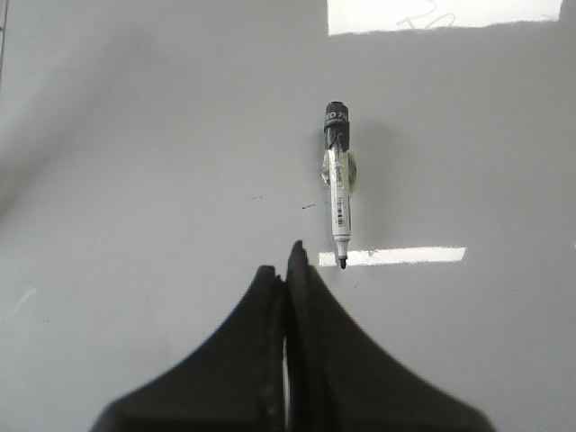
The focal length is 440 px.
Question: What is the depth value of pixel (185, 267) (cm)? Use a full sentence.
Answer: The distance from the camera to pixel (185, 267) is 36.9 cm.

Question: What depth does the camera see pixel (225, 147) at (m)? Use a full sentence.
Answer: The distance between the lens and pixel (225, 147) is 0.392 m.

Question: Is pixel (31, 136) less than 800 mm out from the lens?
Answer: yes

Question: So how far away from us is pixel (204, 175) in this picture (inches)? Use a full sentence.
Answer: The estimated depth of pixel (204, 175) from the camera is 15.2 in.

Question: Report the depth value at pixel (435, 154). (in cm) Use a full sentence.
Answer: The distance from the camera to pixel (435, 154) is 38.7 cm.

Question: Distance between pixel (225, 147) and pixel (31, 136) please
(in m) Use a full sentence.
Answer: A string stretched from pixel (225, 147) to pixel (31, 136) would measure 0.173 m.

